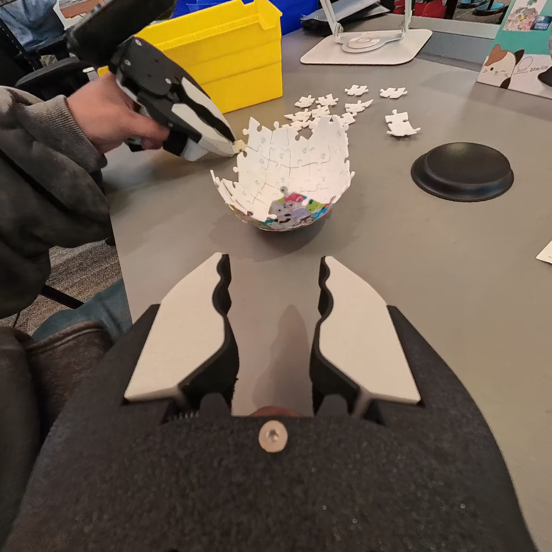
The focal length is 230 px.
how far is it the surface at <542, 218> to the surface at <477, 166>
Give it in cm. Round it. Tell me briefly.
approx 7 centimetres

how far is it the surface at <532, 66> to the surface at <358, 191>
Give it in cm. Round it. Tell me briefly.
approx 28 centimetres

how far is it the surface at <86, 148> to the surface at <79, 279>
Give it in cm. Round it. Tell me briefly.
approx 127 centimetres

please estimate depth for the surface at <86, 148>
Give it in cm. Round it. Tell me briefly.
Approximately 27 centimetres.

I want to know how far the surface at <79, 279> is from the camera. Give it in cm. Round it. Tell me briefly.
Close to 122 centimetres.

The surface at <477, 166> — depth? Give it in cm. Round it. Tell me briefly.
23 centimetres from the camera.

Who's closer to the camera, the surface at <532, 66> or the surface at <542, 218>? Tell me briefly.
It looks like the surface at <542, 218> is nearer.

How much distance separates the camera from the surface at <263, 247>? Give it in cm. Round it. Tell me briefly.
Roughly 24 centimetres from the viewpoint.

